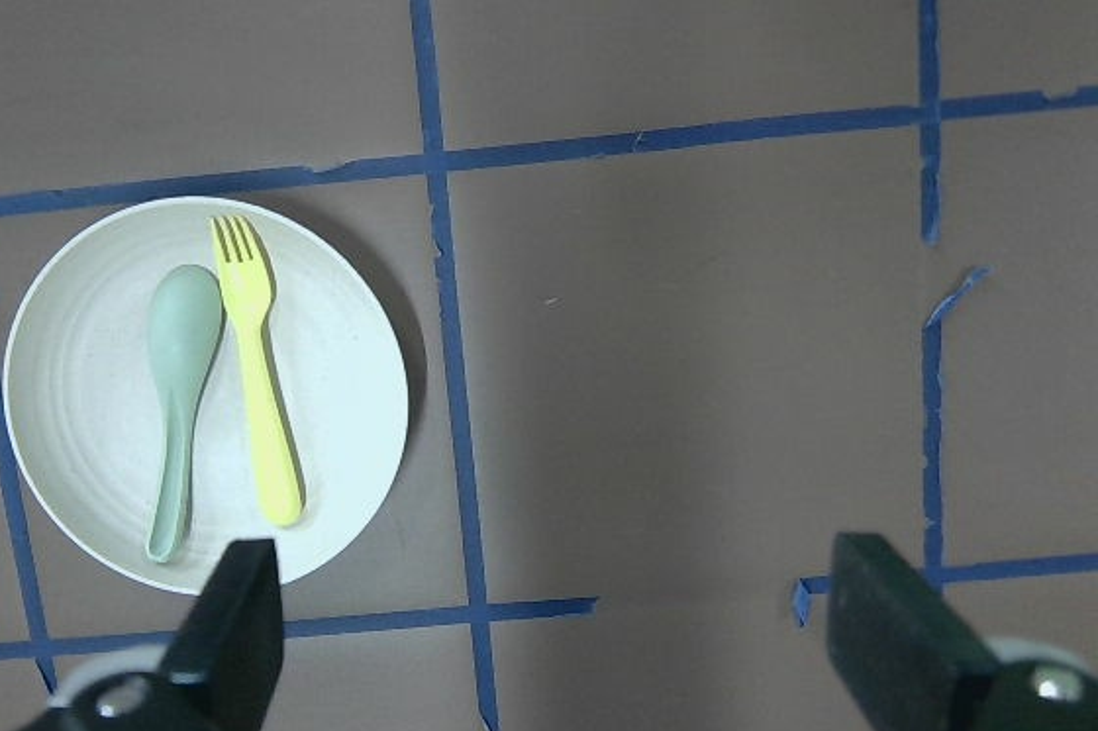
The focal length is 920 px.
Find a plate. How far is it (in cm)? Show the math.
Pixel: (81, 396)
Endpoints: (6, 418), (403, 368)
Apparent span = sqrt((403 - 6)**2 + (418 - 368)**2) = 400 px
Physical span ~ 19.6 cm
Depth = focal length * physical span / apparent span = 920 * 19.6 / 400 = 45.1 cm
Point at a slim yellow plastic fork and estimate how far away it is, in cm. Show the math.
Pixel: (246, 279)
Endpoints: (234, 216), (289, 523)
Apparent span = sqrt((289 - 234)**2 + (523 - 216)**2) = 312 px
Physical span ~ 15.5 cm
Depth = focal length * physical span / apparent span = 920 * 15.5 / 312 = 45.7 cm
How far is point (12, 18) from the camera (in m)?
0.44
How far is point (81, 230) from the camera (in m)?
0.46
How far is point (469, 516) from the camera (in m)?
0.48
